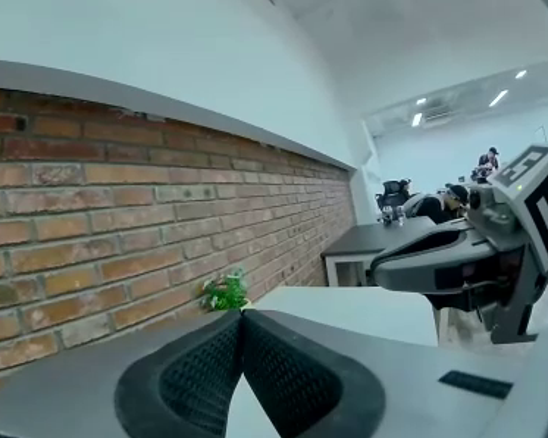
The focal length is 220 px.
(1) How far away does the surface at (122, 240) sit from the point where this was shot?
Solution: 18.8 inches
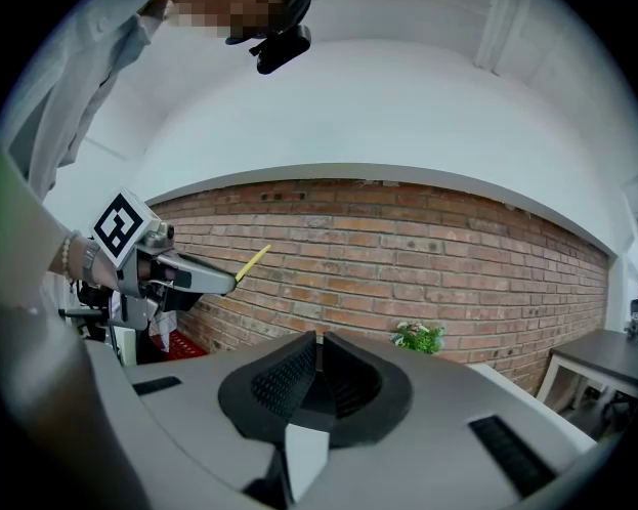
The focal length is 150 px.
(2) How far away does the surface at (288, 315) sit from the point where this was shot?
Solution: 23.8 inches
